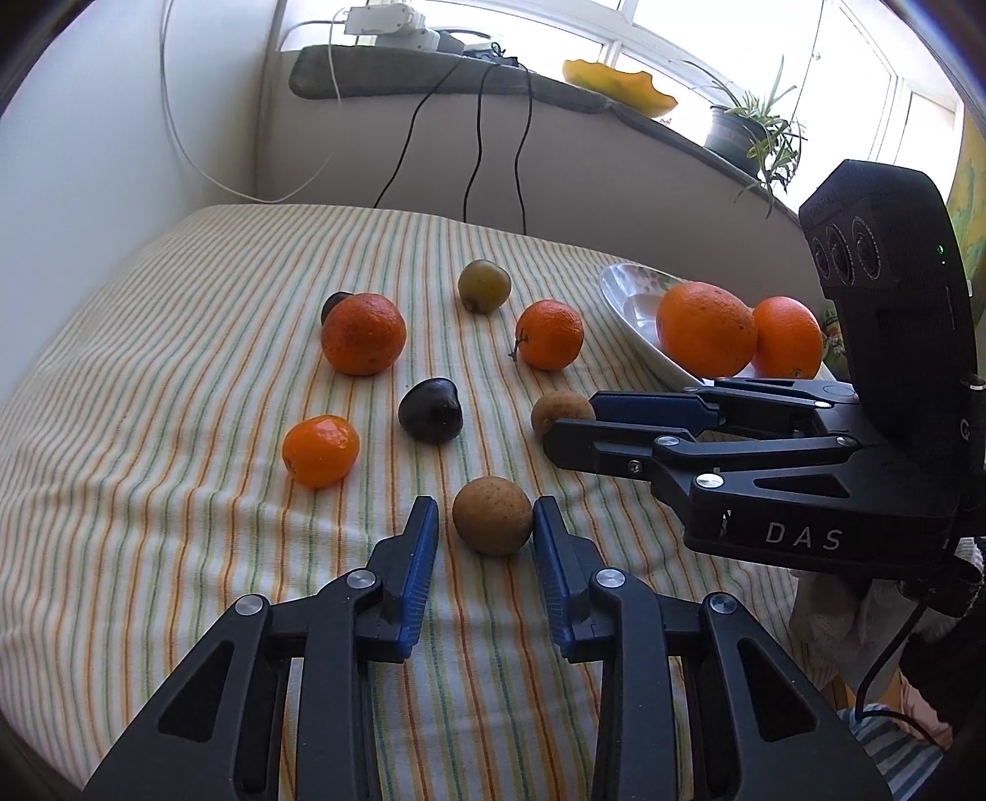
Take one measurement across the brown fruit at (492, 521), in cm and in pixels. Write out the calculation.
Actual span ~ 2.6 cm
Edge pixels: (492, 476), (492, 556)
Span in the image = 556 - 476 = 80 px
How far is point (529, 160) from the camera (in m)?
0.42
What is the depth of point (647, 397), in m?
0.15
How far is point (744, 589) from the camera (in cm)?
12.3
